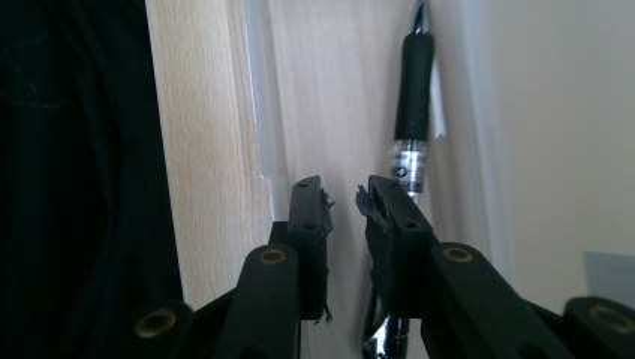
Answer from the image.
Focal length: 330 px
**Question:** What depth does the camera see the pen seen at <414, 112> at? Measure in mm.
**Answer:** The pen seen at <414, 112> sits 118 mm from the camera.

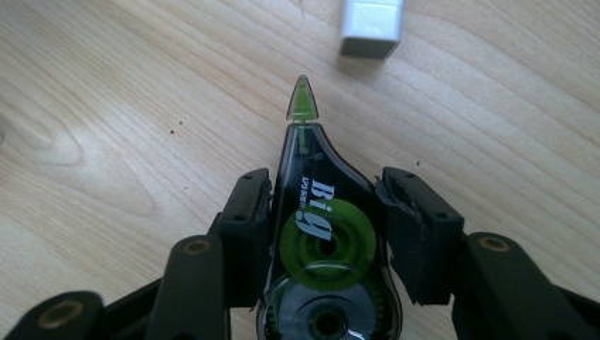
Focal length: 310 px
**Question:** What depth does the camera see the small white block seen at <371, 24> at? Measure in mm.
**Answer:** The small white block seen at <371, 24> sits 102 mm from the camera.

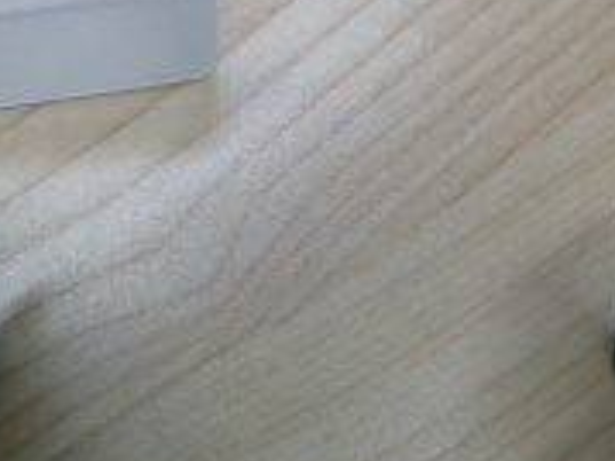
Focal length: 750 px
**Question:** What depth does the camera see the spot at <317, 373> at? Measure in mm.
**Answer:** The spot at <317, 373> sits 98 mm from the camera.

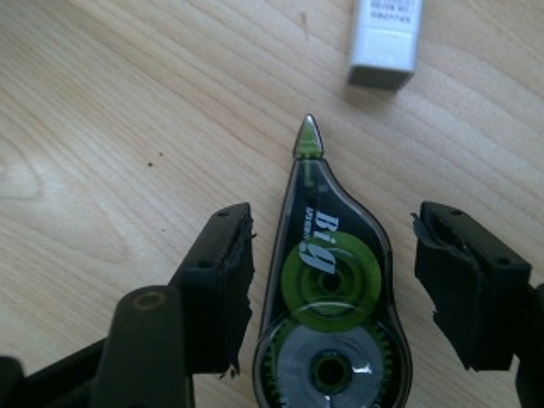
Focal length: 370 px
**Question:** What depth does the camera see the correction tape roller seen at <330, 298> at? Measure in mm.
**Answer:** The correction tape roller seen at <330, 298> sits 87 mm from the camera.

